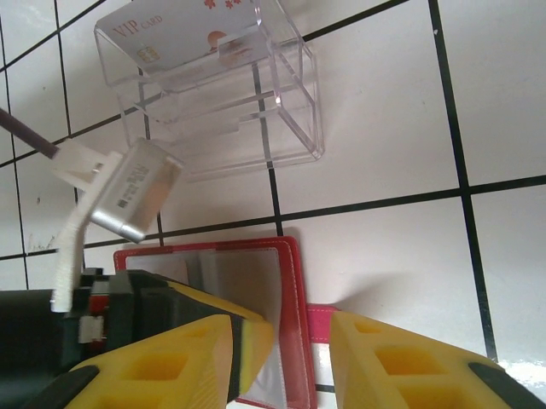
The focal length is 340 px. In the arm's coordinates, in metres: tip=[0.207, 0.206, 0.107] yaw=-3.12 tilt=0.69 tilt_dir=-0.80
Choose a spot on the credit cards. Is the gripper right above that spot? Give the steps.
Credit cards: pixel (183, 34)
Spot straight below the gripper: (369, 275)
Gap right in the picture ~ -0.084 m
Gap up in the picture ~ 0.132 m
Picture right, in the arm's axes = (cos(yaw), sin(yaw)) = (cos(-3.12), sin(-3.12)) = (-1.000, -0.022)
Picture up, in the arm's axes = (-sin(yaw), cos(yaw)) = (0.022, -1.000)
Move = gap right * picture right + gap up * picture up = -0.084 * (-1.000, -0.022) + 0.132 * (0.022, -1.000) = (0.087, -0.130) m
Goal = tip + move = (0.207, 0.206) + (0.087, -0.130) = (0.294, 0.076) m
Distance to move = sqrt(0.087**2 + (-0.130)**2) = 0.156 m
Lined up (within 0.02 m)? 0.156 >= 0.02, so no
